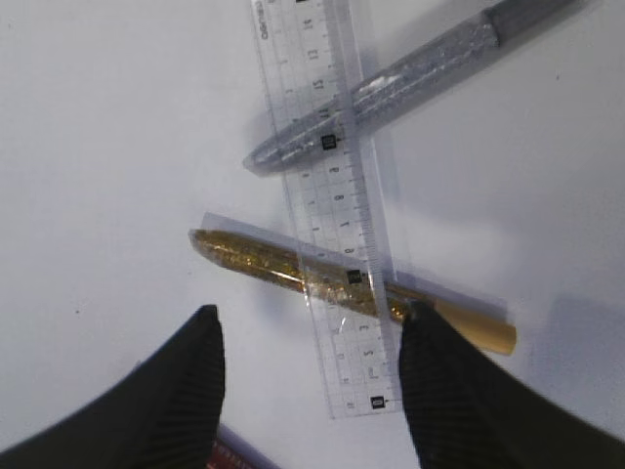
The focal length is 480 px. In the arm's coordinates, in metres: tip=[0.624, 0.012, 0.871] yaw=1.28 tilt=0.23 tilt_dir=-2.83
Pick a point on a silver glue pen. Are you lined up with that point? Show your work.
Silver glue pen: pixel (410, 82)
Where the gripper would land: (330, 240)
Gap right in the picture ~ 0.028 m
Gap up in the picture ~ 0.060 m
Picture right, in the arm's axes = (cos(yaw), sin(yaw)) = (cos(1.28), sin(1.28)) = (0.287, 0.958)
Picture up, in the arm's axes = (-sin(yaw), cos(yaw)) = (-0.958, 0.287)
Move = gap right * picture right + gap up * picture up = 0.028 * (0.287, 0.958) + 0.060 * (-0.958, 0.287) = (-0.049, 0.044) m
New position = tip + move = (0.624, 0.012) + (-0.049, 0.044) = (0.575, 0.056) m
Length of the move = sqrt((-0.049)**2 + 0.044**2) = 0.066 m
Lined up (within 0.02 m)? 0.066 >= 0.02, so no
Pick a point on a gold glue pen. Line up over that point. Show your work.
Gold glue pen: pixel (265, 262)
Where the gripper would land: (330, 240)
Gap right in the picture ~ -0.024 m
Gap up in the picture ~ -0.008 m
Picture right, in the arm's axes = (cos(yaw), sin(yaw)) = (cos(1.28), sin(1.28)) = (0.287, 0.958)
Picture up, in the arm's axes = (-sin(yaw), cos(yaw)) = (-0.958, 0.287)
Move = gap right * picture right + gap up * picture up = -0.024 * (0.287, 0.958) + (-0.008) * (-0.958, 0.287) = (0.001, -0.025) m
New position = tip + move = (0.624, 0.012) + (0.001, -0.025) = (0.625, -0.013) m
Length of the move = sqrt(0.001**2 + (-0.025)**2) = 0.025 m
Lined up already (within 0.02 m)? 0.025 >= 0.02, so no
